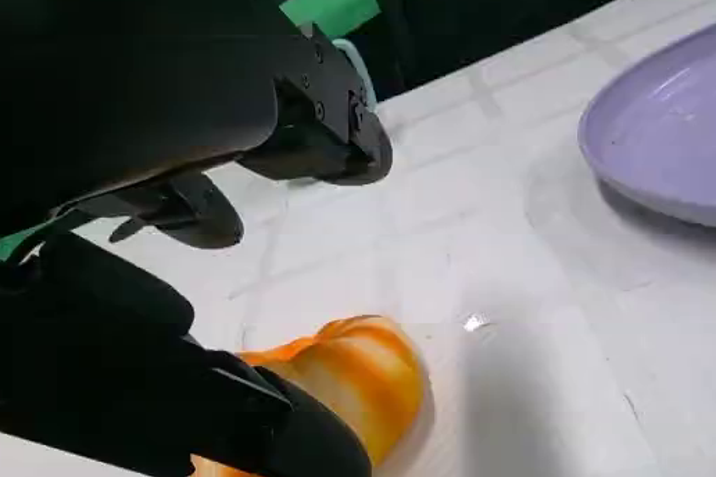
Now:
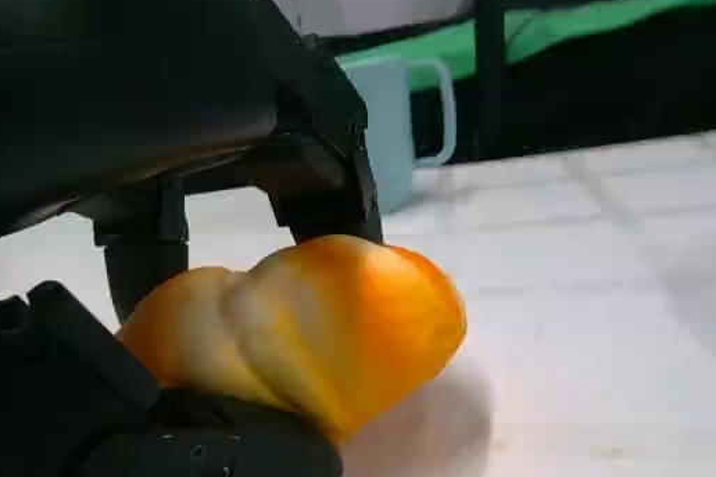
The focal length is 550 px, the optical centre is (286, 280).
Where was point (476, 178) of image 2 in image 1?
[401, 113]
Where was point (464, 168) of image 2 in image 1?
[391, 104]
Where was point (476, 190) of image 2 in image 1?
[403, 128]
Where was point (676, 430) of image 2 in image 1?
[520, 300]
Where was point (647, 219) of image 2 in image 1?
[523, 132]
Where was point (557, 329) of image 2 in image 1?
[461, 248]
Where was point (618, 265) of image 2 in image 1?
[500, 183]
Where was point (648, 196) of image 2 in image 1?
[526, 106]
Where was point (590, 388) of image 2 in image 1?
[478, 286]
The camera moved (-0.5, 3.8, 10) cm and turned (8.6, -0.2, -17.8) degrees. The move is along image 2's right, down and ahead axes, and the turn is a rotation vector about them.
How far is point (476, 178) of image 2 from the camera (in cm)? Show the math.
Match in image 1: (401, 113)
Lens distortion: small
With the camera's turn undone = (401, 113) rotated by (-8.6, 0.2, 17.8) degrees = (432, 240)
Disparity in y = 240 - 178 = 62 px
Pixels from centre = 240 - 280 = -40 px
Depth = (focal length · move down - pixels from centre · move ahead) / disparity = (550 · 3.8 - (-40) · 10) / 62 = (2090 - (-400)) / 62 = 2490 / 62 = 40.2 cm
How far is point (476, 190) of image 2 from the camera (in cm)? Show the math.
Match in image 1: (403, 128)
Lens distortion: small
With the camera's turn undone = (403, 128) rotated by (-8.6, 0.2, 17.8) degrees = (430, 254)
Disparity in y = 254 - 190 = 64 px
Pixels from centre = 254 - 280 = -26 px
Depth = (focal length · move down - pixels from centre · move ahead) / disparity = (550 · 3.8 - (-26) · 10) / 64 = (2090 - (-260)) / 64 = 2350 / 64 = 36.7 cm
